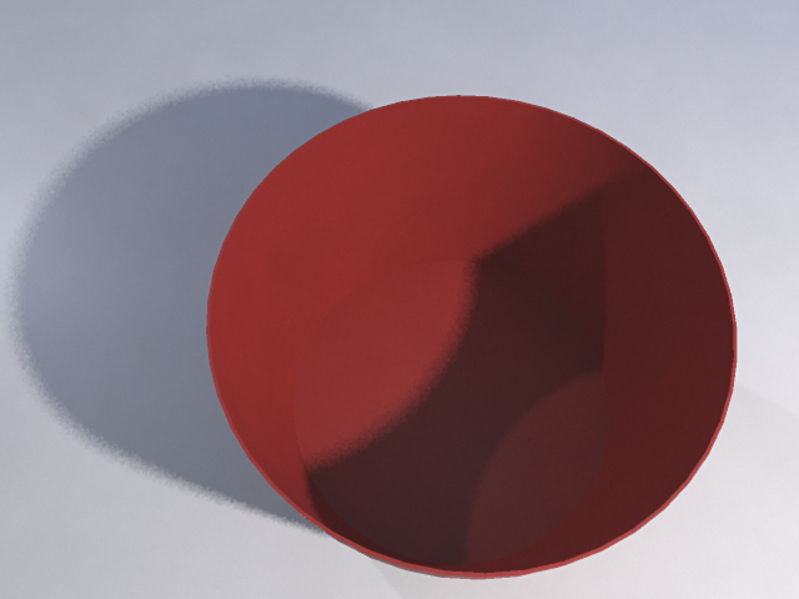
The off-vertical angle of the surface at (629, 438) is 10°.
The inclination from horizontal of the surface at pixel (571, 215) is 82°.
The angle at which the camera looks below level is 64°.
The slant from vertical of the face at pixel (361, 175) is 6°.
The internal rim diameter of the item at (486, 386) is 18.2 cm.
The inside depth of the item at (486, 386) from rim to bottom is 11.1 cm.
